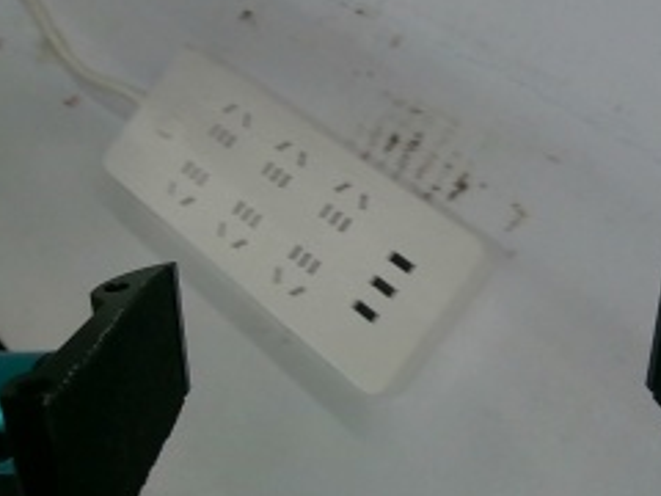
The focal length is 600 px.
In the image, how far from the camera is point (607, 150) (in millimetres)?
282

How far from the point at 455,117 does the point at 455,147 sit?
1.7 centimetres

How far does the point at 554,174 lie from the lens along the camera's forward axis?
0.944ft

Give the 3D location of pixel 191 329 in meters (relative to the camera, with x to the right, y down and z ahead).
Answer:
(-0.078, 0.046, 0.339)

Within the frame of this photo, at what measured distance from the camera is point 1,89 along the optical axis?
440 millimetres

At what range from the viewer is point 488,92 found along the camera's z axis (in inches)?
12.20

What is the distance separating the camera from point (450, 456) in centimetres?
27.4

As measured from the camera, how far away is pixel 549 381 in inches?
10.48

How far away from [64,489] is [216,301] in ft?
0.901

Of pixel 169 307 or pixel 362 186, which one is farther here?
pixel 362 186

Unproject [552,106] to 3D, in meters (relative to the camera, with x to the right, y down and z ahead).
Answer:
(0.111, -0.071, 0.296)

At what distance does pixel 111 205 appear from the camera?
1.248ft

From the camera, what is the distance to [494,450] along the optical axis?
0.268 m

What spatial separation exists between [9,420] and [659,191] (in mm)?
280

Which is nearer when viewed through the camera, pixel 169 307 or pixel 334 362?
pixel 169 307

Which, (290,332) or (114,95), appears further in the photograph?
(114,95)

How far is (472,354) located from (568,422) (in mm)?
52
